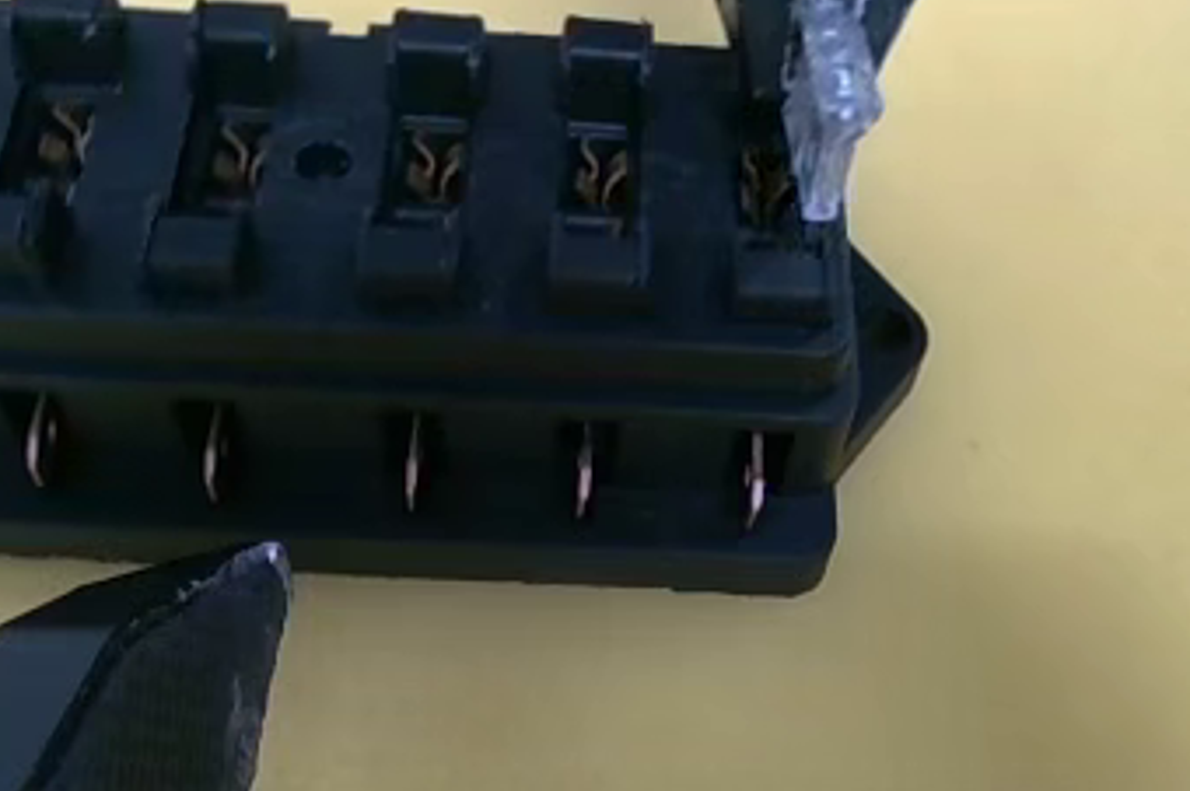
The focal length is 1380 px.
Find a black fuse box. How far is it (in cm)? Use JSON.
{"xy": [428, 292], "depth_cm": 10.6}
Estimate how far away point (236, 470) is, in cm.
11.9
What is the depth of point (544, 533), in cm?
11.9
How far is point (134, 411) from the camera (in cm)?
11.3
